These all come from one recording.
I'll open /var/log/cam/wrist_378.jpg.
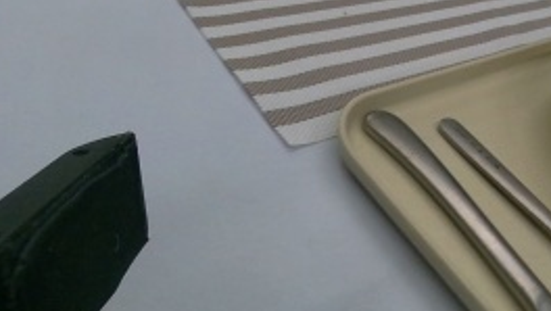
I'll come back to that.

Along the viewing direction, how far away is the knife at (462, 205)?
17.6 cm
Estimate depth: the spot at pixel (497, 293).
15.6 cm
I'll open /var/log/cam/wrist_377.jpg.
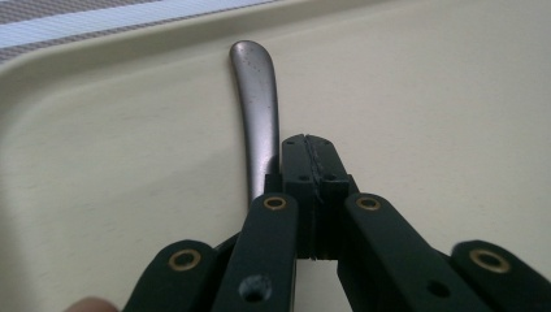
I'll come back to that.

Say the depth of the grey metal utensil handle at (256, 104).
11.2 cm
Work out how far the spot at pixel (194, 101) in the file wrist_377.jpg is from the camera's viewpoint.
11.2 cm
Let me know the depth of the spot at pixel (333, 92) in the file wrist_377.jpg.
13.0 cm
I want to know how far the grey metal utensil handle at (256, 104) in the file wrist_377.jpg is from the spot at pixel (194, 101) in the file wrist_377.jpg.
2.5 cm
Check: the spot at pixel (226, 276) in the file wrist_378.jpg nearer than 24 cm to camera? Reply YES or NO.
YES
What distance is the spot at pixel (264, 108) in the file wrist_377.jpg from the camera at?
10.8 cm
